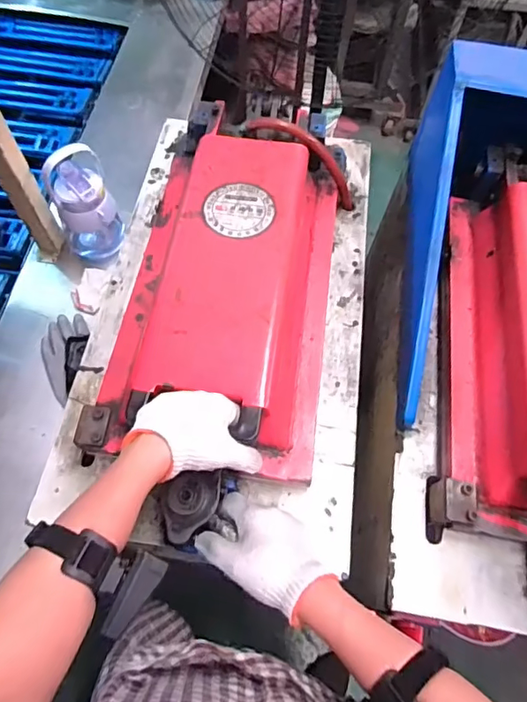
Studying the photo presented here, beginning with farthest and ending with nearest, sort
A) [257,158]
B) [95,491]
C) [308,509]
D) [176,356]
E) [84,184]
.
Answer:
[84,184] → [257,158] → [308,509] → [176,356] → [95,491]

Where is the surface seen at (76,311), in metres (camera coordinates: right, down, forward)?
(-0.343, -0.074, 0.900)

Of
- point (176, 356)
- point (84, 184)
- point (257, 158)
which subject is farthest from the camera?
point (84, 184)

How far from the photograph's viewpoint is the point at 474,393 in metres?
0.660

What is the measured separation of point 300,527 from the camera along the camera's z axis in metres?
0.574

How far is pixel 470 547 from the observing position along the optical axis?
636mm

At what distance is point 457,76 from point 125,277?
0.563 metres

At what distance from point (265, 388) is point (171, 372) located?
4.23 inches

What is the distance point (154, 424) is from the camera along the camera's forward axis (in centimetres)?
51.1

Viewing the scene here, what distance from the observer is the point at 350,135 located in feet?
7.039

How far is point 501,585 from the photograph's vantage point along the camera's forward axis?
2.029ft

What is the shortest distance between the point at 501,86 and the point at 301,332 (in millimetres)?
443

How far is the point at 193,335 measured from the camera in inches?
22.98

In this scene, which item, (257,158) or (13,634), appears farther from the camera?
(257,158)

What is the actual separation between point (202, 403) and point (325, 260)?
1.059 feet

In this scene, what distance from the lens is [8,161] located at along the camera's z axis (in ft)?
2.437

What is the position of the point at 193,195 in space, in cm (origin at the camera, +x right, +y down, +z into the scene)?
(-9.8, -21.9, 67.9)

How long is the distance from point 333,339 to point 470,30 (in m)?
1.571

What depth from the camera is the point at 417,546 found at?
63.3cm

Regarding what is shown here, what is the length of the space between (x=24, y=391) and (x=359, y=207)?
65.0cm

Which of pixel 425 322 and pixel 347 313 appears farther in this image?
pixel 347 313

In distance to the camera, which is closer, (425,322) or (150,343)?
(150,343)

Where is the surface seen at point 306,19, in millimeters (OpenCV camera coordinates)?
(128, -975, 1392)
